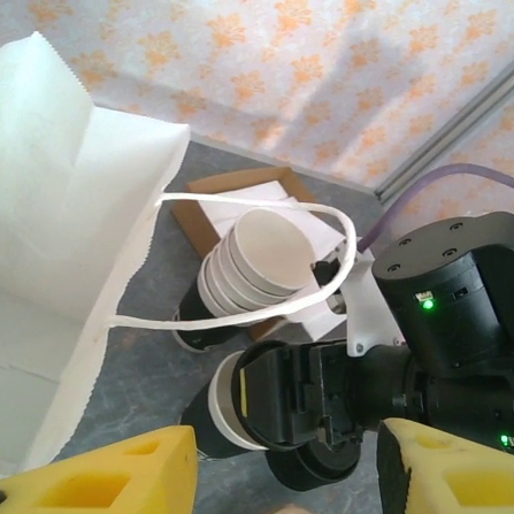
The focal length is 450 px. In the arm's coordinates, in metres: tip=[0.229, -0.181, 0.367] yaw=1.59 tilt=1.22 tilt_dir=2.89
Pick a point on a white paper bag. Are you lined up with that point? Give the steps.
White paper bag: pixel (43, 183)
Spot straight below the gripper: below the image
Gap right in the image ≈ -0.076 m
Gap up in the image ≈ 0.203 m
Image right, in the arm's axes = (cos(yaw), sin(yaw)) = (cos(1.59), sin(1.59)) = (-0.019, 1.000)
Image up, in the arm's axes = (-sin(yaw), cos(yaw)) = (-1.000, -0.019)
Move = gap right × image right + gap up × image up = -0.076 × (-0.019, 1.000) + 0.203 × (-1.000, -0.019) = (-0.202, -0.080) m
Target = tip + move = (0.229, -0.181) + (-0.202, -0.080) = (0.027, -0.261) m
Length of the move = √((-0.202)² + (-0.080)²) = 0.217 m
Lined up (within 0.02 m)? 0.217 ≥ 0.02, so no
